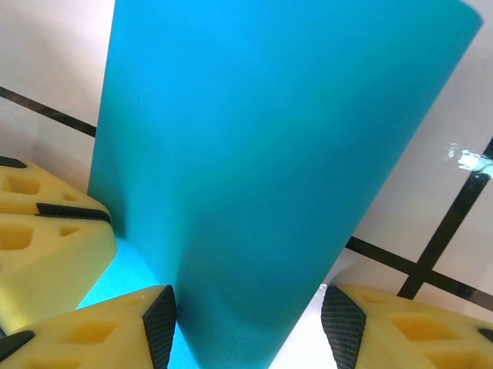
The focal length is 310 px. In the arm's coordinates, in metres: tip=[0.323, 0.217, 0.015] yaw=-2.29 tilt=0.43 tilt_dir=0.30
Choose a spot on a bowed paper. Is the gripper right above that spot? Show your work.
Bowed paper: pixel (269, 138)
Spot straight below the gripper: (253, 299)
Gap right in the image ≈ 0.005 m
Gap up in the image ≈ 0.050 m
Image right, in the arm's axes = (cos(yaw), sin(yaw)) = (cos(-2.29), sin(-2.29)) = (-0.659, -0.752)
Image up, in the arm's axes = (-sin(yaw), cos(yaw)) = (0.752, -0.659)
Move = gap right × image right + gap up × image up = 0.005 × (-0.659, -0.752) + 0.050 × (0.752, -0.659) = (0.034, -0.037) m
New position = tip + move = (0.323, 0.217) + (0.034, -0.037) = (0.357, 0.180) m
Distance to move = √(0.034² + (-0.037)²) = 0.050 m
Lined up (within 0.02 m)? 0.050 ≥ 0.02, so no
